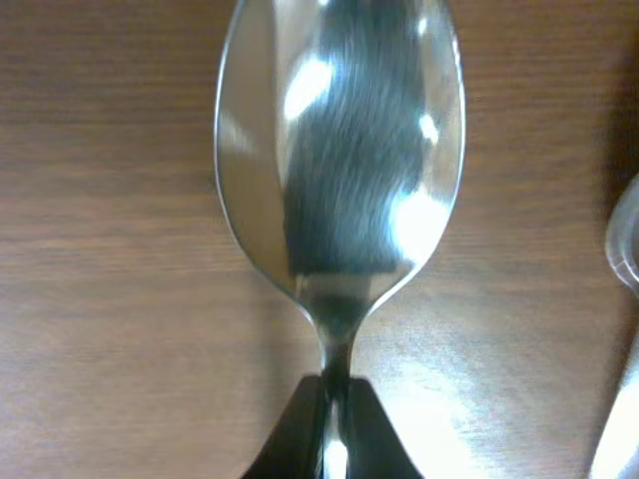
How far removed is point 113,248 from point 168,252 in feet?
0.053

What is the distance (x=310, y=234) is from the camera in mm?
80

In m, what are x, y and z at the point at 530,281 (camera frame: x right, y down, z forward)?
(0.069, 0.014, 0.138)

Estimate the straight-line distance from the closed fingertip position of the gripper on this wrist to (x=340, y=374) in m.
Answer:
0.005

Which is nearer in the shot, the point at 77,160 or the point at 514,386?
the point at 77,160

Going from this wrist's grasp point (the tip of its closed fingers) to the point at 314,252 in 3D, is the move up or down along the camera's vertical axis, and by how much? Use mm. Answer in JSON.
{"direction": "up", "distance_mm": 32}

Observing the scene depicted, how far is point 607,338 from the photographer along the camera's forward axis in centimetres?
14.5

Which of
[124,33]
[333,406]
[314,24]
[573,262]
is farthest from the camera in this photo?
[573,262]

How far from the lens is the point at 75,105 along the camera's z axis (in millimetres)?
120

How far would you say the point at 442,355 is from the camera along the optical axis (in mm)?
145

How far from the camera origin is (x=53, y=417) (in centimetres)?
14.7

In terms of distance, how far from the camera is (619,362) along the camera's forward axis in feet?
0.486

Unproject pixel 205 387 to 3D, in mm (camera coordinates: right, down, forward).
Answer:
(-38, 50, 146)

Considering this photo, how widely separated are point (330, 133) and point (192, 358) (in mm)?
98

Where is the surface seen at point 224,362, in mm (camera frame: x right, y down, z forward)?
(-31, 41, 143)

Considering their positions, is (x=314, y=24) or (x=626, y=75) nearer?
(x=314, y=24)

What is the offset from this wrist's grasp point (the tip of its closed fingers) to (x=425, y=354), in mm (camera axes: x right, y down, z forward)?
(33, 4, 49)

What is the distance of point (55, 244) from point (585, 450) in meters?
0.197

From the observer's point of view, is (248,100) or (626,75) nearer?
(248,100)

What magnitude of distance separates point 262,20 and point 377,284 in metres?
0.051

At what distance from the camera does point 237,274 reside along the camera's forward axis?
135 mm

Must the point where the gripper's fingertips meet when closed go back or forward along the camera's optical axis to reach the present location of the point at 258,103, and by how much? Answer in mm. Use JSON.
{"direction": "back", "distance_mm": 19}

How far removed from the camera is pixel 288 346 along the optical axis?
0.467 feet

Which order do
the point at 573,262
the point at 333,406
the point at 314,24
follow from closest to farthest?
1. the point at 314,24
2. the point at 333,406
3. the point at 573,262

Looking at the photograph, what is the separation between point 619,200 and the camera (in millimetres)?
131

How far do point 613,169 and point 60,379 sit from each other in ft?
0.618

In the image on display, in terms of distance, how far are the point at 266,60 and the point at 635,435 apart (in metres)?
0.184
